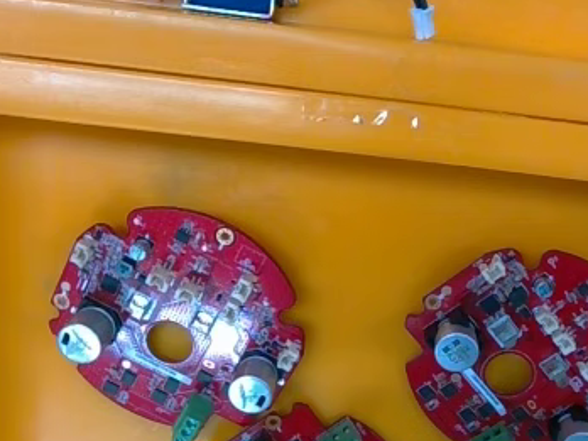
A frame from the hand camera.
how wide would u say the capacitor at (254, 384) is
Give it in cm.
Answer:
1.6
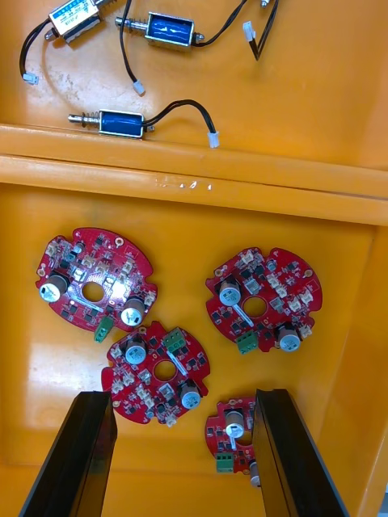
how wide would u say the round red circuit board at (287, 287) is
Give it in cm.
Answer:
9.0
